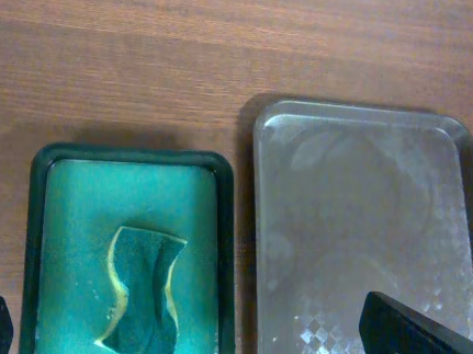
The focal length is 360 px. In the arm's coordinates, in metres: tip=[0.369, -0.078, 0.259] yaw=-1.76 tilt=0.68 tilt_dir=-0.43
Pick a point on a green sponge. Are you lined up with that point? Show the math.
Green sponge: pixel (139, 335)
Where the gripper would land if it went straight down: (136, 276)
Error right in the picture ≈ 0.005 m
Error up in the picture ≈ -0.052 m
Picture right, in the arm's axes = (cos(yaw), sin(yaw)) = (cos(-1.76), sin(-1.76)) = (-0.188, -0.982)
Picture up, in the arm's axes = (-sin(yaw), cos(yaw)) = (0.982, -0.188)
Move = error right · picture right + error up · picture up = 0.005 · (-0.188, -0.982) + (-0.052) · (0.982, -0.188) = (-0.052, 0.005) m
Goal = tip + move = (0.369, -0.078) + (-0.052, 0.005) = (0.317, -0.073) m
Distance to move = √((-0.052)² + 0.005²) = 0.052 m
Lined up (within 0.02 m)? 0.052 ≥ 0.02, so no
